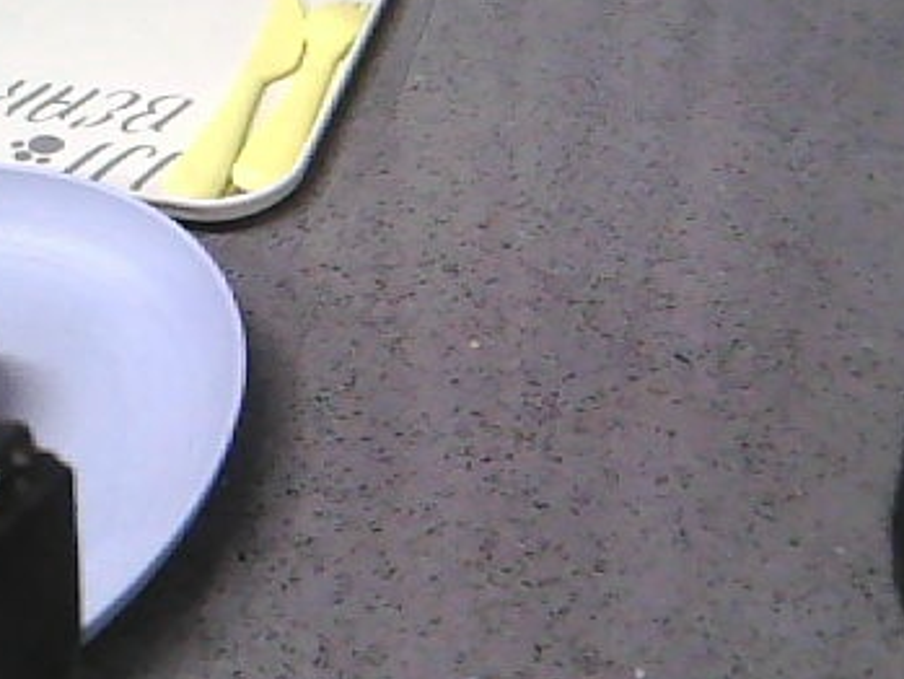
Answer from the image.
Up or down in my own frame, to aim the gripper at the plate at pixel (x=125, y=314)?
Down.
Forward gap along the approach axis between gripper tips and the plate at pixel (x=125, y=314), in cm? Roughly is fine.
27 cm.
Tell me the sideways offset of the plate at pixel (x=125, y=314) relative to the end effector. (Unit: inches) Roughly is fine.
Left 4 in.
